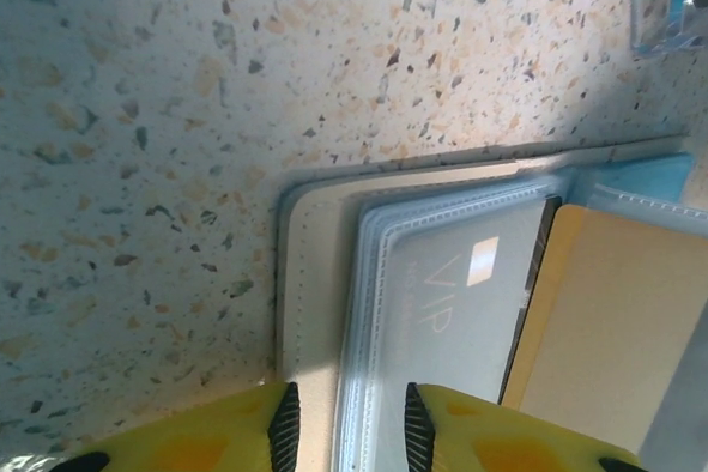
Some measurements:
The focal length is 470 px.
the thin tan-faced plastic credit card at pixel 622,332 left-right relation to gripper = right
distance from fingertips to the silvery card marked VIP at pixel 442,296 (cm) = 3.0
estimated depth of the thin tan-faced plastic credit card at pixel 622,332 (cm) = 11.4
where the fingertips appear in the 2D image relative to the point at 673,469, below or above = above
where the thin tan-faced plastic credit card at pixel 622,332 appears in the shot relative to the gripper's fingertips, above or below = above
